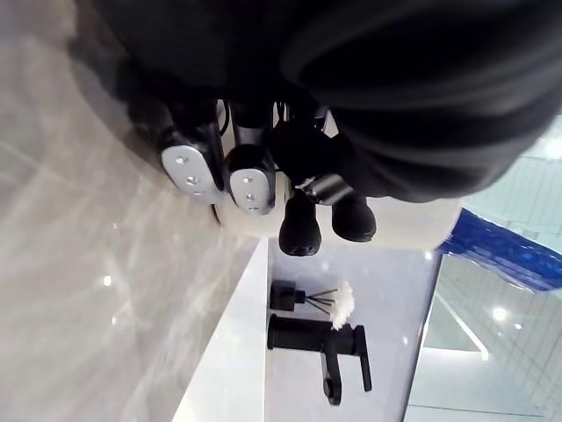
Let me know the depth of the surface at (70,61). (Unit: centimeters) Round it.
6cm
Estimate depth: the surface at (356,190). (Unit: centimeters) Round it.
8cm
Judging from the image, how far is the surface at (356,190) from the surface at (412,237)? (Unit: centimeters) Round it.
10cm
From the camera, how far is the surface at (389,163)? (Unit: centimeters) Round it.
6cm
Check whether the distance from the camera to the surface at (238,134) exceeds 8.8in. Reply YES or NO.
NO
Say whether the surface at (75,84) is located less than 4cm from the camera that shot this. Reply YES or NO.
NO
